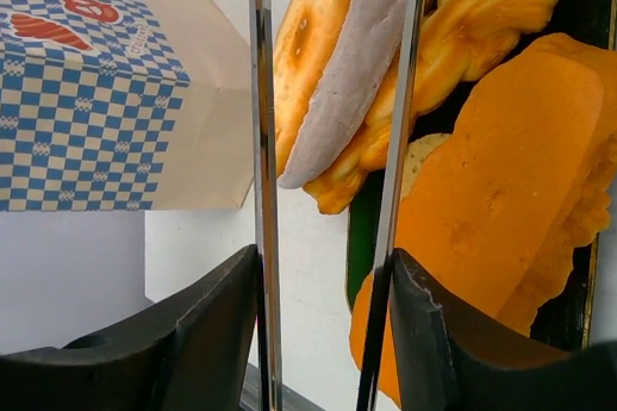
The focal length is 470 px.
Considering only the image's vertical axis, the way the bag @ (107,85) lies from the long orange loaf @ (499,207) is up.
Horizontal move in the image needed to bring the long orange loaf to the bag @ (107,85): left.
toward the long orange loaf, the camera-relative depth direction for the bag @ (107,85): closer
